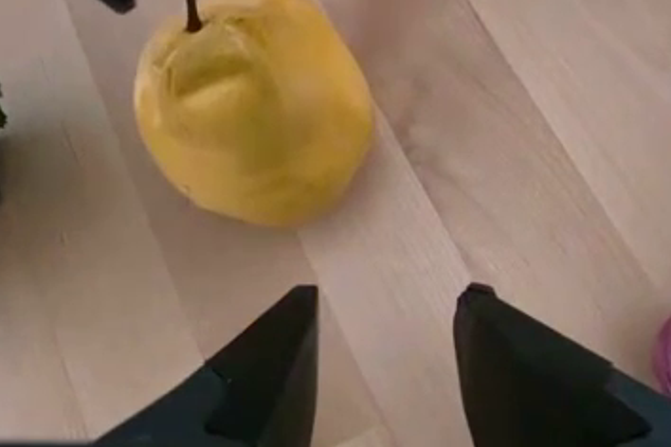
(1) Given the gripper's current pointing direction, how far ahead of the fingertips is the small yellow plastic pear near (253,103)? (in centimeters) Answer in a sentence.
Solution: Along where the gripper points, the separation between its tips and the small yellow plastic pear near (253,103) is 7.3 cm.
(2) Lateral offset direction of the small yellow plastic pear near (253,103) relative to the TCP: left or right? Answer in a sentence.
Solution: In this image, the small yellow plastic pear near (253,103) sits on the gripper's left.
